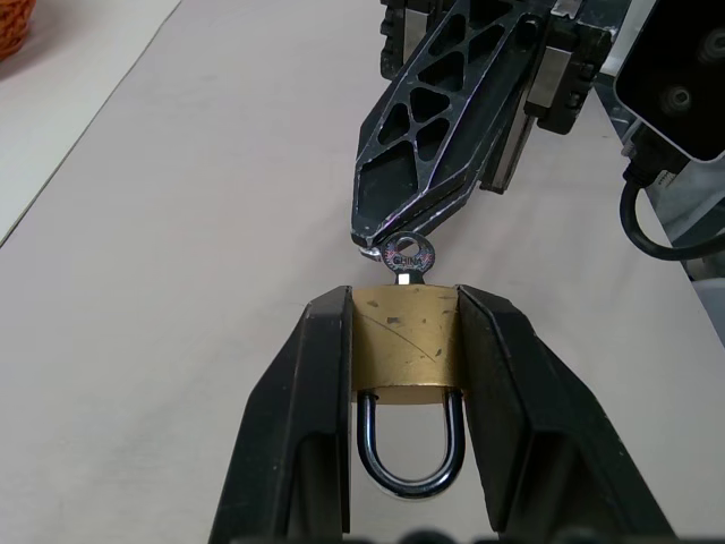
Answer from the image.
Which is farther out, the point at (133, 449) or the point at (417, 87)? -> point at (133, 449)
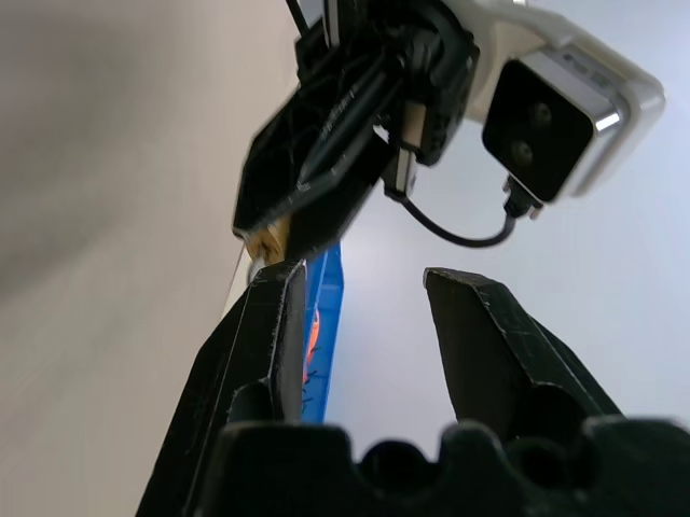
Which is farther out, the point at (38, 245) or the point at (566, 191)? -> point at (38, 245)
